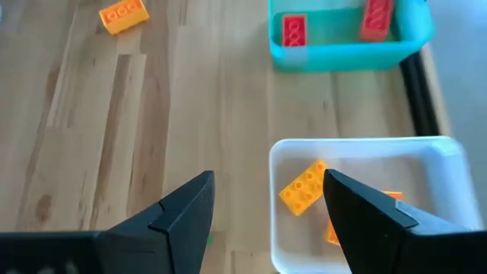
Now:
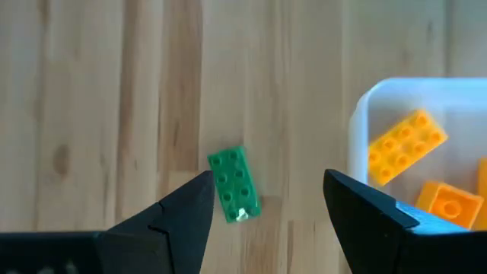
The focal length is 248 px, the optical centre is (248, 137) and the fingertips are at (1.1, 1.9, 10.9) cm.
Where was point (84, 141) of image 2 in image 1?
[67, 190]
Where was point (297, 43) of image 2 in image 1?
[236, 117]
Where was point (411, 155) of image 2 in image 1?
[314, 192]
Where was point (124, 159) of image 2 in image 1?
[99, 204]
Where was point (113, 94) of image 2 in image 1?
[96, 154]
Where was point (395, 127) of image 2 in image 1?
[303, 172]
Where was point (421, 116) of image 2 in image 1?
[319, 163]
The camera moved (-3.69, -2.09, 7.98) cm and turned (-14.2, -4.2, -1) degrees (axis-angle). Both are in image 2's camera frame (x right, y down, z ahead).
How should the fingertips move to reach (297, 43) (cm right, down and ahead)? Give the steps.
In image 1: (236, 117)
Lens distortion: small
With the camera's turn undone = (236, 117) rotated by (14.2, 4.2, 1) degrees = (255, 52)
Shift in x = 255 - 297 = -42 px
Pixels from centre = 255 - 248 = 7 px
Depth = (focal length × move right - pixels from centre × move ahead) / shift = (248 × (-3.69) - 7 × 7.98) / (-42) = (-915.12 - 55.86) / (-42) = -970.98 / (-42) = 23.1 cm
Right of the camera = (x - centre x) × depth / focal length = (297 - 248) × 23.1 / 248 = 4.6 cm
Down from the camera = (y - centre y) × depth / focal length = (43 - 137) × 23.1 / 248 = -8.8 cm
Offset = (right, down, depth) - fingertips = (4.6, -8.8, 23.1) - (1.1, 1.9, 10.9) = (3.5, -10.7, 12.2) cm
Would the fingertips close on that exact spot? no
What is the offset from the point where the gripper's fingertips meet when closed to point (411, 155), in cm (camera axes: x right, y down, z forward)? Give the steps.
In image 1: (314, 192)
Lens distortion: small
With the camera's turn undone = (314, 192) rotated by (14.2, 4.2, 1) degrees = (332, 131)
Shift in x = 332 - 411 = -79 px
Pixels from centre = 332 - 248 = 84 px
Depth = (focal length × move right - pixels from centre × move ahead) / shift = (248 × (-3.69) - 84 × 7.98) / (-79) = (-915.12 - 670.32) / (-79) = -1585.44 / (-79) = 20.1 cm
Right of the camera ≈ 13.4 cm
Down from the camera ≈ 1.5 cm
Offset = (right, down, depth) - fingertips = (13.4, 1.5, 20.1) - (1.1, 1.9, 10.9) = (12.3, -0.4, 9.2) cm
Would the fingertips close on that exact spot? no
